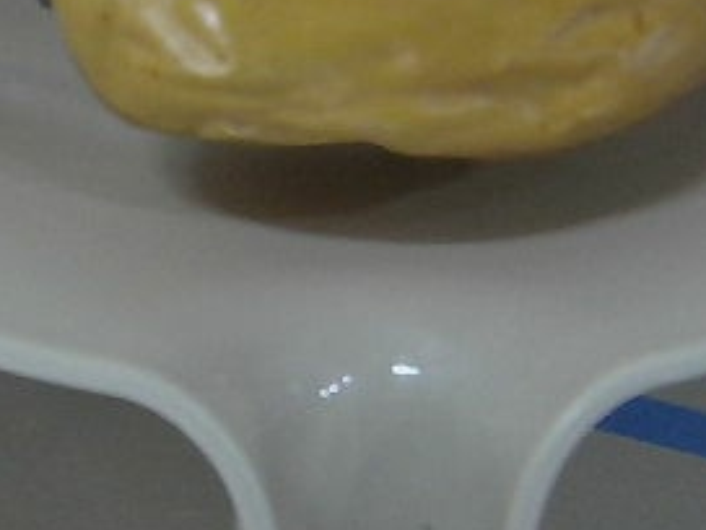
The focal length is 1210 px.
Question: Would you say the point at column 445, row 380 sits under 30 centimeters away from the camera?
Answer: Yes.

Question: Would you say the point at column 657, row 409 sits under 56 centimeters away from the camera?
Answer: Yes.

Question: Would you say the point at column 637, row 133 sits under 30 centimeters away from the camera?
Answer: Yes.

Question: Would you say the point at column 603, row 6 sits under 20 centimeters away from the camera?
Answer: Yes.

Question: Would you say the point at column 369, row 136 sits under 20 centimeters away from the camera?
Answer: Yes.

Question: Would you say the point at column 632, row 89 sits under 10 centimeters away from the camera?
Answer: No.

